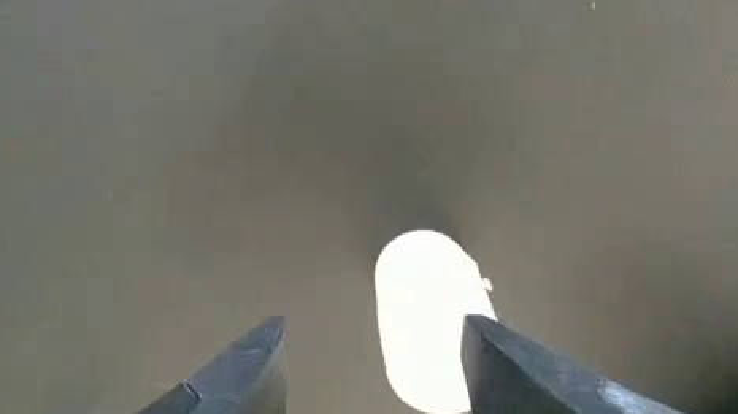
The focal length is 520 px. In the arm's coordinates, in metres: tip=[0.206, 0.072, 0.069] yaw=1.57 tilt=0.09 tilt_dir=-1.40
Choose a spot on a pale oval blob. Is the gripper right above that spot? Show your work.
Pale oval blob: pixel (430, 287)
Spot straight below the gripper: (391, 233)
Error right in the image ≈ 0.014 m
Error up in the image ≈ -0.017 m
Image right, in the arm's axes = (cos(yaw), sin(yaw)) = (cos(1.57), sin(1.57)) = (0.001, 1.000)
Image up, in the arm's axes = (-sin(yaw), cos(yaw)) = (-1.000, 0.001)
Move = error right * image right + error up * image up = 0.014 * (0.001, 1.000) + (-0.017) * (-1.000, 0.001) = (0.017, 0.014) m
Goal = tip + move = (0.206, 0.072) + (0.017, 0.014) = (0.223, 0.086) m
Length of the move = sqrt(0.017^2 + 0.014^2) = 0.022 m
Lined up (within 0.02 m)? 0.022 >= 0.02, so no
